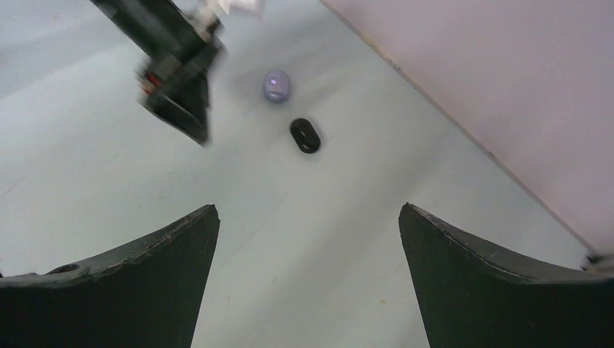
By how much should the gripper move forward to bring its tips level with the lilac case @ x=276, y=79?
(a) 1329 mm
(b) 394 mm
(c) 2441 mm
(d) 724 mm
b
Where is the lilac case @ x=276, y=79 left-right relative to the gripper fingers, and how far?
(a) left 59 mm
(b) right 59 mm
a
